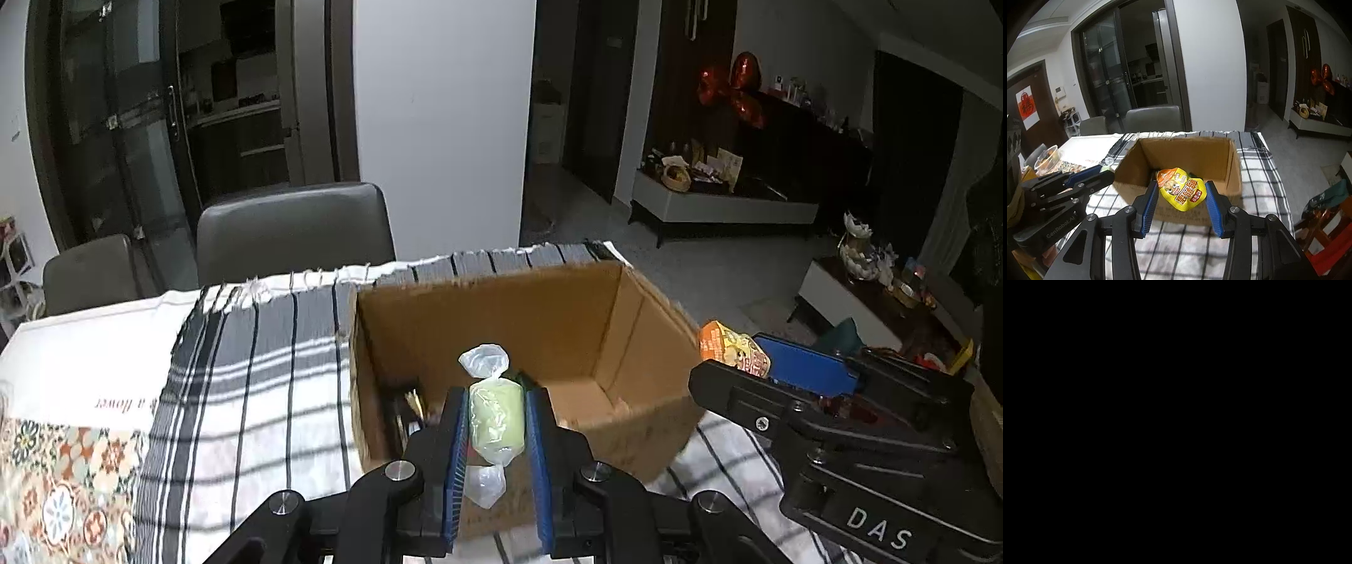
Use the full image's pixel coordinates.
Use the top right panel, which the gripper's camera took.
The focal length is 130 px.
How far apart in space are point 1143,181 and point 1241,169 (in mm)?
302

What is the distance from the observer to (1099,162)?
21.13 inches

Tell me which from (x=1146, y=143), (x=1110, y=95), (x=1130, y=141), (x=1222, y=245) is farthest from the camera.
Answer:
(x=1110, y=95)

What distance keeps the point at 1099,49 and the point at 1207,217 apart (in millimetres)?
2037

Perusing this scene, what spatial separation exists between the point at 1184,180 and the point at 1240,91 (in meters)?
1.293

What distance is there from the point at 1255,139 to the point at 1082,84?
2193 millimetres

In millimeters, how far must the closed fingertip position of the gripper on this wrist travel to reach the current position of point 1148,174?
268

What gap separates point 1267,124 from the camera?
2018 mm

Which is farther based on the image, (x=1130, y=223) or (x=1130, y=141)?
(x=1130, y=141)

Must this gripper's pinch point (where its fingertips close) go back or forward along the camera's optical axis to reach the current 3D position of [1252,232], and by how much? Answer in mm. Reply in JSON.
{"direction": "back", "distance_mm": 70}

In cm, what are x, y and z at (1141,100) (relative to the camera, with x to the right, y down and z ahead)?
(-108.4, -129.2, 330.7)

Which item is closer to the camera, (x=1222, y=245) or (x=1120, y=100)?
(x=1222, y=245)

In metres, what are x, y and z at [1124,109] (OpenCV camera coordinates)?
(-0.780, -0.536, 1.661)

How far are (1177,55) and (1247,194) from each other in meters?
1.257

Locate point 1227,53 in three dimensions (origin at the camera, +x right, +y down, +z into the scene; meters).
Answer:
(0.419, -0.856, 0.921)

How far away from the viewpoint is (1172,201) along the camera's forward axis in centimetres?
10.9

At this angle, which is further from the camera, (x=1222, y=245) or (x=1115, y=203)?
(x=1115, y=203)

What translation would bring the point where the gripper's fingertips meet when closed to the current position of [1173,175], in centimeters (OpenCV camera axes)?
(-0.9, -1.2, -1.2)

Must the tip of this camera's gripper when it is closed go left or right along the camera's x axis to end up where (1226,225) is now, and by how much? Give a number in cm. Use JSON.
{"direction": "right", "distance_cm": 2.5}

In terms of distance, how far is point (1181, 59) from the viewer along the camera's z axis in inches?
41.40

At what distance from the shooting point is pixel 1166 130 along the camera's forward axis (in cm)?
69.6

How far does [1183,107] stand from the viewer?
1369 mm

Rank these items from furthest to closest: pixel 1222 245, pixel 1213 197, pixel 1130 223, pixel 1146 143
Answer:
1. pixel 1146 143
2. pixel 1222 245
3. pixel 1213 197
4. pixel 1130 223

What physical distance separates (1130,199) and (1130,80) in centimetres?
155.2

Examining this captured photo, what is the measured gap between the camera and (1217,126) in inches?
55.67

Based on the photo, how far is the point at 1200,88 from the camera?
119.4 centimetres

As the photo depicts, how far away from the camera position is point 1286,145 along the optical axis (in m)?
1.469
